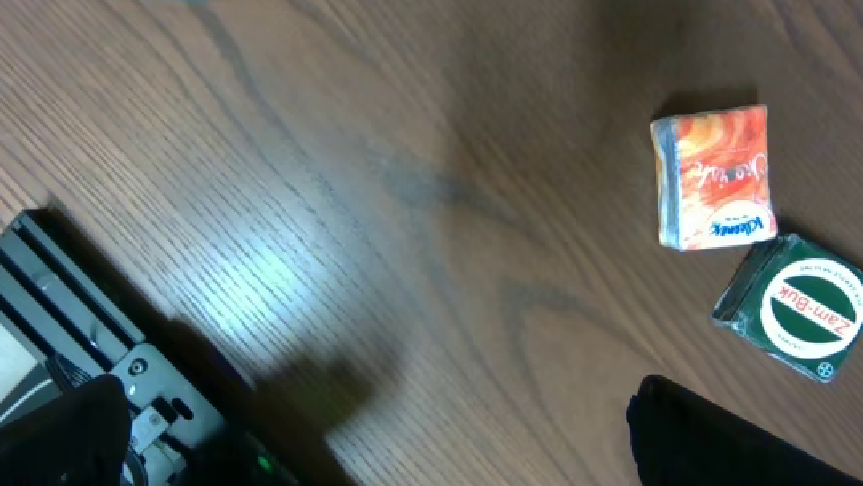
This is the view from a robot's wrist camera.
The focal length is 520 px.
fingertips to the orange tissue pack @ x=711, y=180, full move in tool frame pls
Right: 0.178 m, down: 0.027 m and forward: 0.185 m

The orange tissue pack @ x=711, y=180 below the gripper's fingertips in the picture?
No

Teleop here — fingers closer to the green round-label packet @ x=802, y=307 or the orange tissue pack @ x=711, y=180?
The orange tissue pack

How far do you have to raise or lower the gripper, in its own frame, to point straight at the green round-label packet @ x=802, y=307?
Down: 0.093 m

